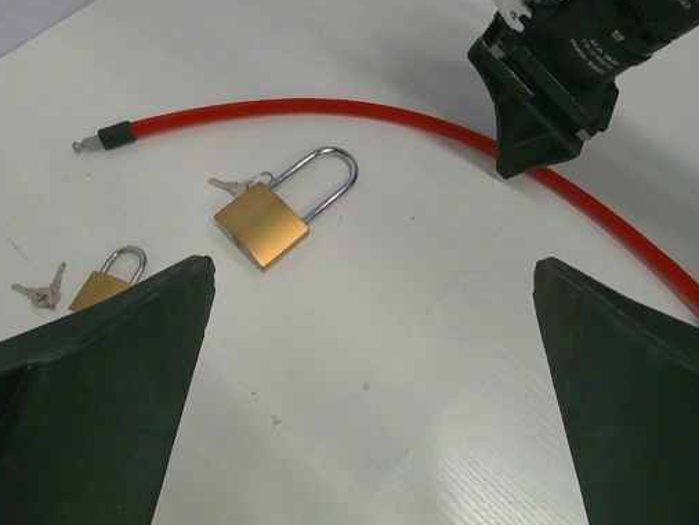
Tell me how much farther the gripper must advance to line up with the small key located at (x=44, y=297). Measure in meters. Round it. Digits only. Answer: 0.11
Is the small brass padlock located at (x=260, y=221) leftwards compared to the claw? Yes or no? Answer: yes
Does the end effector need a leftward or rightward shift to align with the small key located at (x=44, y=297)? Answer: left
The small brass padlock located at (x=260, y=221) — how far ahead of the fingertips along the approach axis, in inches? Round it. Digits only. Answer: 6
